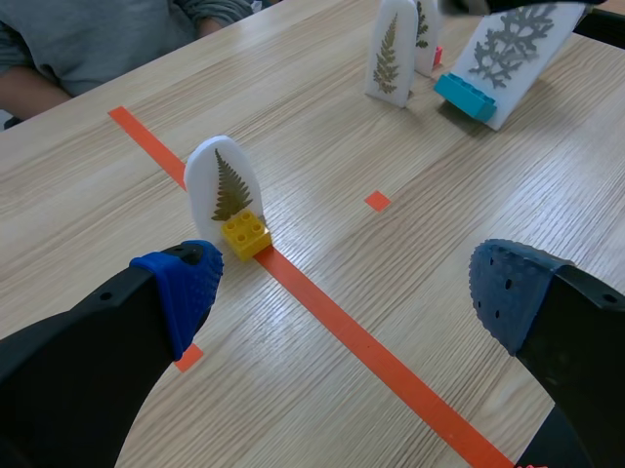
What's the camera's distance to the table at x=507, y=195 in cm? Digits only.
36.9
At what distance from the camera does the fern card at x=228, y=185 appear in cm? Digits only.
31.0
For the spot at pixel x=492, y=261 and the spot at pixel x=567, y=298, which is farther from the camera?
spot at pixel x=492, y=261
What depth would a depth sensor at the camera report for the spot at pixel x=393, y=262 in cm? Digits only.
33.2
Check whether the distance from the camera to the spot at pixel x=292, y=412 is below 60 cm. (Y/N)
Y
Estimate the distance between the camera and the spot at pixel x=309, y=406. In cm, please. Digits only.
26.8
